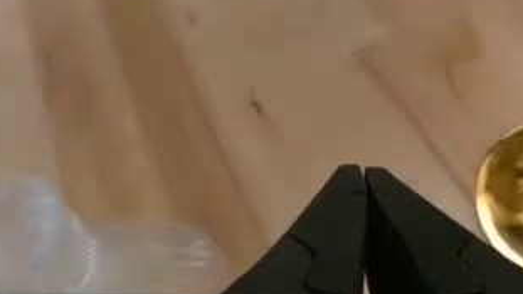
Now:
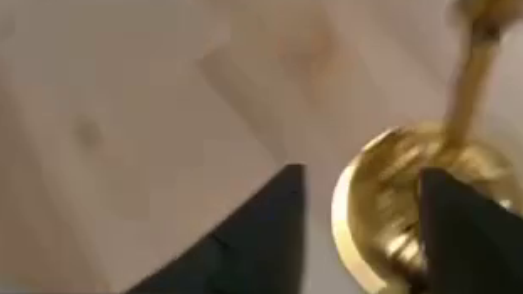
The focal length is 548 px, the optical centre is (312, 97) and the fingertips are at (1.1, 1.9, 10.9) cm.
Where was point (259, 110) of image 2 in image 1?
[409, 99]
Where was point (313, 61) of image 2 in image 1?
[459, 58]
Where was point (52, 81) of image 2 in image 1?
[228, 63]
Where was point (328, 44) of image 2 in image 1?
[473, 44]
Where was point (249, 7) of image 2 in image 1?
[400, 9]
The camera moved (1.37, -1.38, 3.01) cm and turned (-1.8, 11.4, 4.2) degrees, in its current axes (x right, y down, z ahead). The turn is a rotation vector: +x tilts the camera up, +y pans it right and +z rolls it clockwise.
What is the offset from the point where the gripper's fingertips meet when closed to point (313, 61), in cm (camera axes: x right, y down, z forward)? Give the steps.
Same point in image 1: (459, 58)
Lens distortion: small
With the camera's turn undone = (459, 58) rotated by (1.8, -11.4, -4.2) degrees = (343, 36)
Shift in x = 343 - 313 = 30 px
Pixels from centre = 343 - 312 = 31 px
Depth = (focal length · move right - pixels from centre · move ahead) / shift = (548 · 1.37 - 31 · 3.01) / 30 = (750.76 - 93.31) / 30 = 657.45 / 30 = 21.9 cm
Right of the camera = (x - centre x) · depth / focal length = (313 - 312) · 21.9 / 548 = 0.0 cm
Down from the camera = (y - centre y) · depth / focal length = (61 - 97) · 21.9 / 548 = -1.4 cm
Offset = (right, down, depth) - fingertips = (0.0, -1.4, 21.9) - (1.1, 1.9, 10.9) = (-1.1, -3.3, 11.0) cm
Between the fingers? no
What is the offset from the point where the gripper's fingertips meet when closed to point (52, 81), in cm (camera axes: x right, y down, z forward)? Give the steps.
Same point in image 1: (228, 63)
Lens distortion: small
With the camera's turn undone = (228, 63) rotated by (1.8, -11.4, -4.2) degrees = (108, 54)
Shift in x = 108 - 52 = 56 px
Pixels from centre = 108 - 312 = -204 px
Depth = (focal length · move right - pixels from centre · move ahead) / shift = (548 · 1.37 - (-204) · 3.01) / 56 = (750.76 - (-614.04)) / 56 = 1364.8 / 56 = 24.4 cm
Right of the camera = (x - centre x) · depth / focal length = (52 - 312) · 24.4 / 548 = -11.6 cm
Down from the camera = (y - centre y) · depth / focal length = (81 - 97) · 24.4 / 548 = -0.7 cm
Offset = (right, down, depth) - fingertips = (-11.6, -0.7, 24.4) - (1.1, 1.9, 10.9) = (-12.7, -2.6, 13.5) cm
Between the fingers? no
